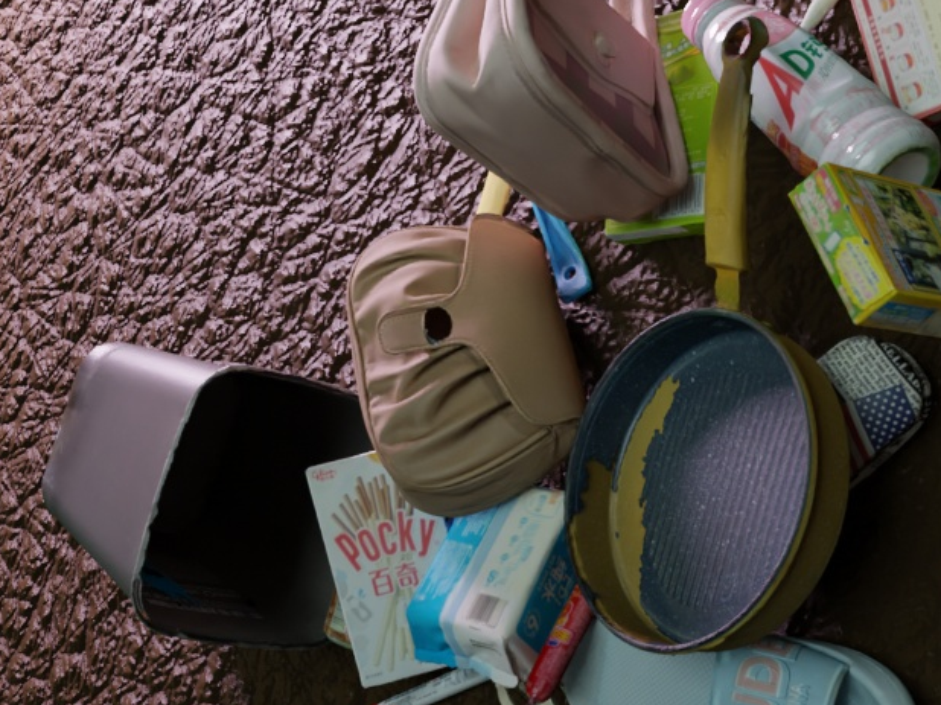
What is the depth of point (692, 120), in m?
0.936
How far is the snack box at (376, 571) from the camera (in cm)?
96.7
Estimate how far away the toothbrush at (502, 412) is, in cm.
99.2
